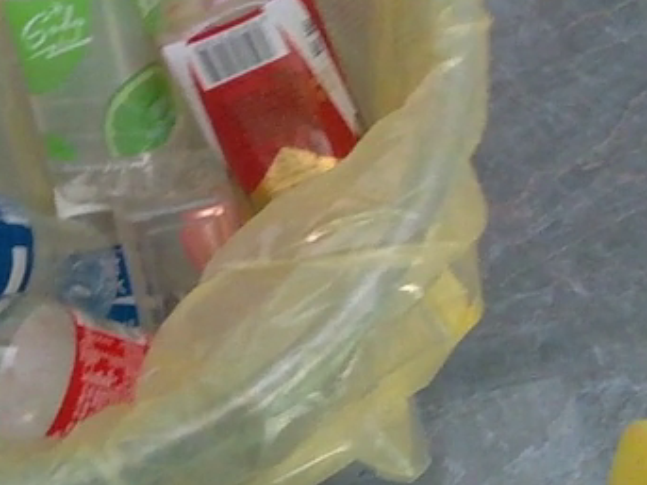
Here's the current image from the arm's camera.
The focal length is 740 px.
Cropping away the upper part of the picture bit by bit, which of the green-labelled bottle at (76,51) or the bag liner at (387,297) is the last to remain?
Options: the bag liner | the green-labelled bottle
the bag liner
A crop window starts centred on the image; to move it farther from the green-labelled bottle at (76,51), should it slide left or right?
Options: right | left
right
If the bag liner at (387,297) were put where the green-labelled bottle at (76,51) is and the green-labelled bottle at (76,51) where the bag liner at (387,297) is, would the green-labelled bottle at (76,51) be moving toward the camera?
Options: no | yes
yes
If this image were rotated 180 degrees, which side of the green-labelled bottle at (76,51) would the gripper be on, left or right?
Options: left | right
left
